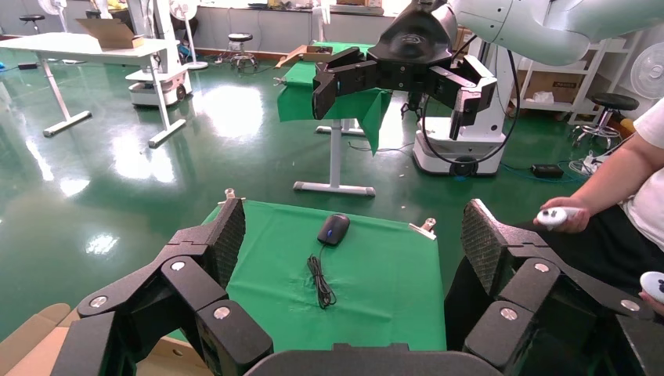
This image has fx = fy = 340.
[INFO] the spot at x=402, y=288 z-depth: 0.73 m
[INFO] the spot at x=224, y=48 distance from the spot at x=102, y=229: 3.96 m
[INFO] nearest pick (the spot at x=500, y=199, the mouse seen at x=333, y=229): the mouse seen at x=333, y=229
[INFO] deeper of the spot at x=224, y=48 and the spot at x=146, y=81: the spot at x=224, y=48
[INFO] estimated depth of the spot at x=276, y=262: 0.77 m
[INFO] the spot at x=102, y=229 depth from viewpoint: 2.07 m
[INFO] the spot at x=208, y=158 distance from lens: 2.83 m
